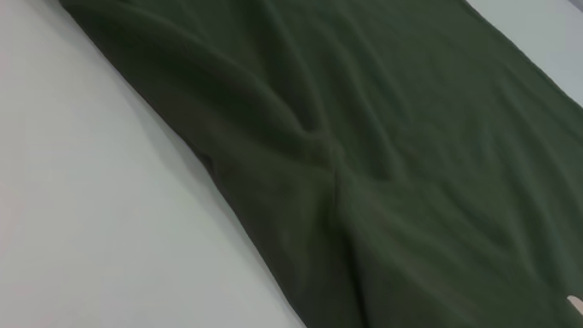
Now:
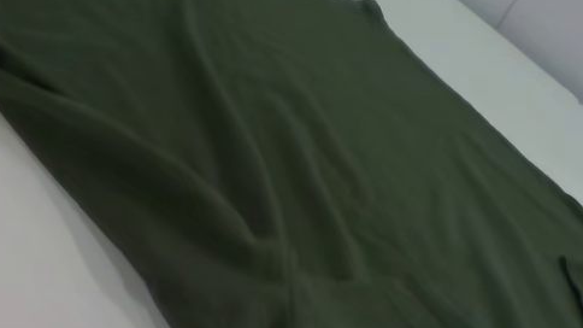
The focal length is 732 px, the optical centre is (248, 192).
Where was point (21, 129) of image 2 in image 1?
[95, 35]
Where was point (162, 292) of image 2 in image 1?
[221, 173]
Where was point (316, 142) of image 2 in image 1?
[360, 66]
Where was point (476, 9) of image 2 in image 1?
out of view
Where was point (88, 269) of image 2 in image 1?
[157, 151]
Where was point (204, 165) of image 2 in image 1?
[256, 77]
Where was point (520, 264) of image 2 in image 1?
[553, 183]
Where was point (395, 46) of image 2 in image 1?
out of view
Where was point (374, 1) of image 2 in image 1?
out of view
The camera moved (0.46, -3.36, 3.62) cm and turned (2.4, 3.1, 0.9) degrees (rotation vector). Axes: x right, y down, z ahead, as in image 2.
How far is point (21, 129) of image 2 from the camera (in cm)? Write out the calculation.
Match in image 1: (95, 35)
Lens distortion: small
Without the rotation = (95, 35) rotated by (-2.4, -3.1, -0.9) degrees = (52, 68)
Disparity in y = 68 - 129 = -61 px
Pixels from centre = 68 - 192 = -124 px
Depth = (focal length * move down - pixels from centre * move ahead) / disparity = (732 * (-3.36) - (-124) * 3.62) / (-61) = (-2459.52 - (-448.88)) / (-61) = -2010.64 / (-61) = 33.0 cm
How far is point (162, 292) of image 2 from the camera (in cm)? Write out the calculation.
Match in image 1: (221, 173)
Lens distortion: small
Without the rotation = (221, 173) rotated by (-2.4, -3.1, -0.9) degrees = (181, 204)
Disparity in y = 204 - 292 = -88 px
Pixels from centre = 204 - 192 = 12 px
Depth = (focal length * move down - pixels from centre * move ahead) / disparity = (732 * (-3.36) - 12 * 3.62) / (-88) = (-2459.52 - 43.44) / (-88) = -2502.96 / (-88) = 28.4 cm
